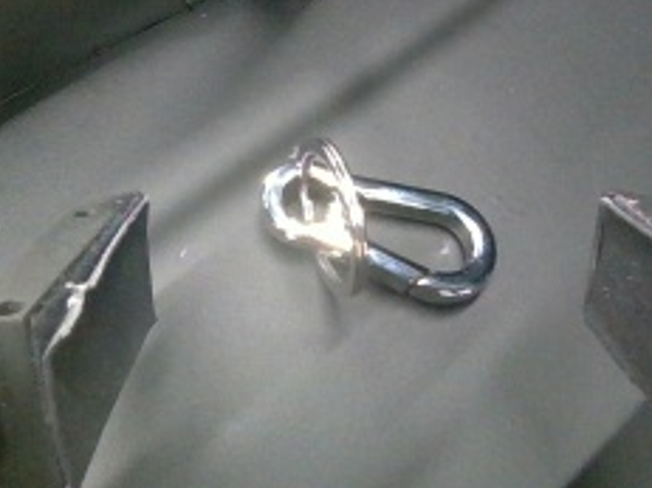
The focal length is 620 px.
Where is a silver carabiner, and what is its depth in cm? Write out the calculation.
Position in the image: (337, 196)
Edges: (264, 188), (483, 284)
Apparent span = √((483 − 264)² + (284 − 188)²) = 239 px
Real span ≈ 5.0 cm
Distance = focal length × real span / apparent span = 620 × 5.0 / 239 = 13.0 cm
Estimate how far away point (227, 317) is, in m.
0.12
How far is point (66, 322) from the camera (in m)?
0.07
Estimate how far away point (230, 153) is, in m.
0.14
